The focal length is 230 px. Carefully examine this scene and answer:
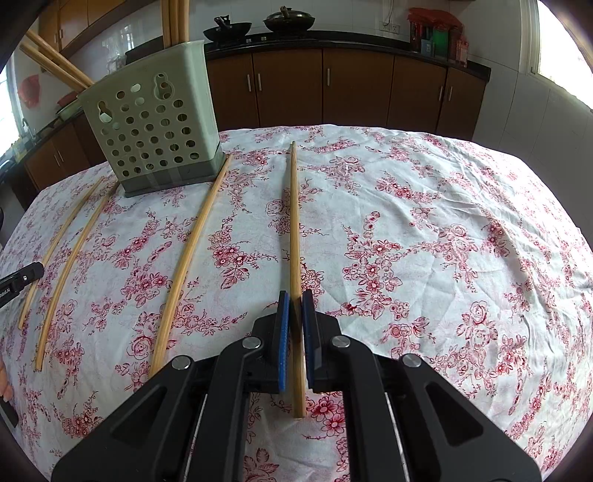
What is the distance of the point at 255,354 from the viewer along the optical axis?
0.244 ft

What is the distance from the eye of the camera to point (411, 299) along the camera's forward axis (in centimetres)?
12.8

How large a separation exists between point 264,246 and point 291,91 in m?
1.275

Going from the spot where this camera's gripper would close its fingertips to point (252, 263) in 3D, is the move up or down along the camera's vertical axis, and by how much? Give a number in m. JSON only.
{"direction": "up", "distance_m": 0.021}

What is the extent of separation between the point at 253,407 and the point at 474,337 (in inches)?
5.50

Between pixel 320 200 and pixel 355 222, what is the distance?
3.7cm

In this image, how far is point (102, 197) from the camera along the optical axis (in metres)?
0.227

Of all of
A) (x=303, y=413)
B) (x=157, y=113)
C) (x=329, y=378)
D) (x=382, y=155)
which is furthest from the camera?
(x=382, y=155)

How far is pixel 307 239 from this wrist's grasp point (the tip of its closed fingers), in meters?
0.053

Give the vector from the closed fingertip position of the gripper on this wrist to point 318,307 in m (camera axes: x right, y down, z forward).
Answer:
(0.012, 0.002, 0.001)

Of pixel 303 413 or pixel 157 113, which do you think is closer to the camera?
pixel 303 413

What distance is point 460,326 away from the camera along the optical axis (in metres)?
0.111

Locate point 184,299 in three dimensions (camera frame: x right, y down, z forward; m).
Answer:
(-0.074, 0.039, 0.135)

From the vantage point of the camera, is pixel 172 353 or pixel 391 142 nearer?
pixel 172 353

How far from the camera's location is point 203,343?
0.380ft

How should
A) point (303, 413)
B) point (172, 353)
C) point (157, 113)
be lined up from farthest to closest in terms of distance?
point (157, 113) > point (172, 353) > point (303, 413)

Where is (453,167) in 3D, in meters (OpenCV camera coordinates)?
(0.209, -0.097, 0.239)

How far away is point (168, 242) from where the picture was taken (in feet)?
0.554

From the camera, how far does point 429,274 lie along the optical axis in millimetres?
139

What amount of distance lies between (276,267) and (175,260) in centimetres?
7.8

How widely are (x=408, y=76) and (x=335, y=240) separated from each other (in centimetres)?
142.9

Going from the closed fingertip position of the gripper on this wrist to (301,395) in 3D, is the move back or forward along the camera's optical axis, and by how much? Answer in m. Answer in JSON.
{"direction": "back", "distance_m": 0.034}

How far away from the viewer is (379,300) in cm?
13.1

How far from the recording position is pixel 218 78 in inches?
39.67

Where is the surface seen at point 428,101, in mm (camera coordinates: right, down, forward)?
(855, -898, 1082)

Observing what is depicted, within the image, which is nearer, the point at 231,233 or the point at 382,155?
the point at 231,233

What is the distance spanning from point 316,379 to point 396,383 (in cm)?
2.9
